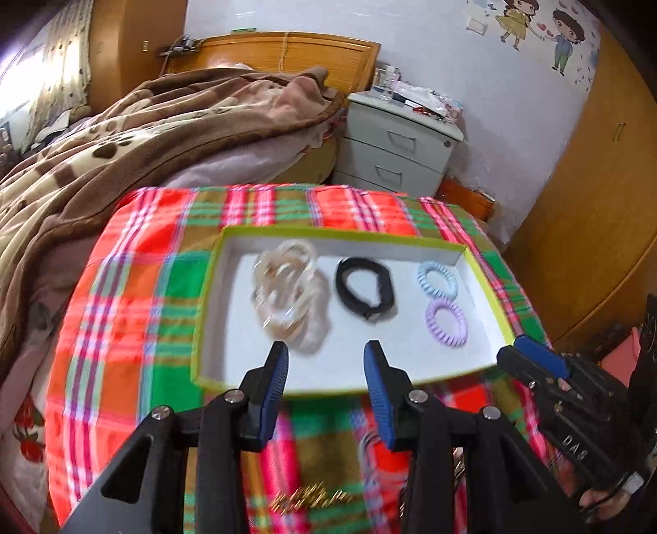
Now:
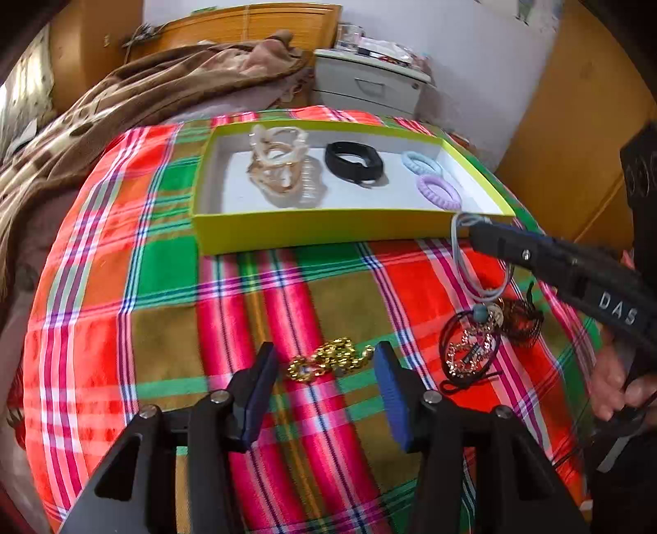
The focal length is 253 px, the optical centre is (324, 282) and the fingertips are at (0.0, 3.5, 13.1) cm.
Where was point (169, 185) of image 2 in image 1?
[177, 289]
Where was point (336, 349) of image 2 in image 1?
[312, 492]
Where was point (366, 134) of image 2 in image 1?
[383, 245]
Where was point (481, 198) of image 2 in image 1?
[489, 322]
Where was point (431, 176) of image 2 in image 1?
[443, 300]
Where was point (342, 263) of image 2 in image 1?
[331, 421]
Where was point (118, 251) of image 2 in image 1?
[128, 362]
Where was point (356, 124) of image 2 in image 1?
[374, 229]
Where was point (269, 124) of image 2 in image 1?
[281, 229]
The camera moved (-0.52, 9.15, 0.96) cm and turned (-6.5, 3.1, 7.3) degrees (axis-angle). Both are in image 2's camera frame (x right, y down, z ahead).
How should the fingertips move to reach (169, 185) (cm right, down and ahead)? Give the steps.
Same point in image 1: (177, 289)
Lens distortion: too large to triangulate
Depth by eye ~ 18.7 cm
Right of the camera ~ -14.2 cm
Down from the camera ~ -8.9 cm
Offset = (right, down, depth) - fingertips = (-14.2, -8.9, 18.7) - (0.0, 3.5, 13.1) = (-14.2, -12.4, 5.6) cm
Would closing now pinch that exact spot? no
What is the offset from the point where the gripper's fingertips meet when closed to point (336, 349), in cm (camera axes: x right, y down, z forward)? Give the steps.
Same point in image 1: (312, 492)
Lens distortion: too large to triangulate
Depth by eye ~ 13.2 cm
Right of the camera = (x - centre x) * depth / focal length = (336 - 324) * 13.2 / 253 = 0.6 cm
Down from the camera = (y - centre y) * depth / focal length = (349 - 282) * 13.2 / 253 = 3.5 cm
Offset = (right, down, depth) - fingertips = (0.6, 3.5, 13.2) - (0.0, 3.5, 13.1) = (0.6, 0.0, 0.1) cm
Would closing now pinch that exact spot? yes
